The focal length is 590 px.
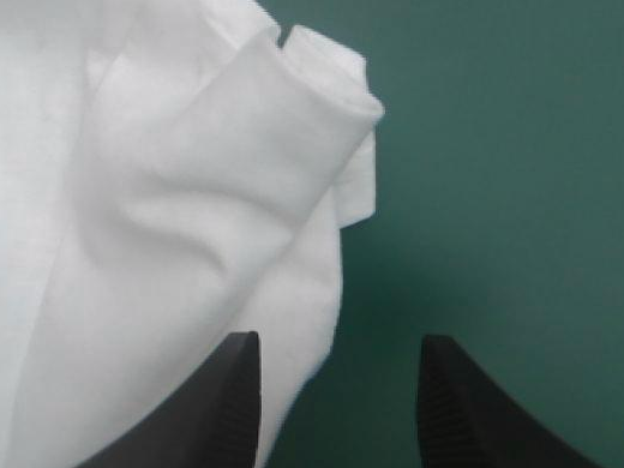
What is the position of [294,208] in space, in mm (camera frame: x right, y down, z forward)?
(-5, -7, 171)

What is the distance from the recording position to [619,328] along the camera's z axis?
0.175 metres

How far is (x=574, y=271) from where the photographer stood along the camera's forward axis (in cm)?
17.5

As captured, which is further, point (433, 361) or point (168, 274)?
point (168, 274)

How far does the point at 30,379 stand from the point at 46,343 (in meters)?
0.012

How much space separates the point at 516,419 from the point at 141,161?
0.123m

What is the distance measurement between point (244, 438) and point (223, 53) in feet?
0.362

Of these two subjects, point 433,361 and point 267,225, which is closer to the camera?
point 433,361

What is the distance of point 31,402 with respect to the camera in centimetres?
18.0

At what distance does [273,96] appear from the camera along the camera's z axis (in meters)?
0.162

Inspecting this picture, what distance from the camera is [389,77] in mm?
175

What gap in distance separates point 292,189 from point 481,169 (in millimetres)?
57

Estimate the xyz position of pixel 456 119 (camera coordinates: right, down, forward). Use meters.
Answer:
(0.043, -0.034, 0.174)

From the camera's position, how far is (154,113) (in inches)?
6.76

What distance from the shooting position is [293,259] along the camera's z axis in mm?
176

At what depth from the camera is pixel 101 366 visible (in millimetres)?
175

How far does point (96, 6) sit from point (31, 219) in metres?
0.065

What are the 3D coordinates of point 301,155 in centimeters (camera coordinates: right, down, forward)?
(-0.3, -2.2, 16.7)

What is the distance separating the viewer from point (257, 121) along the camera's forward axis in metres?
0.164

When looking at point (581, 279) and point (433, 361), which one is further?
point (581, 279)

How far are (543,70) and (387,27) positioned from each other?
48mm
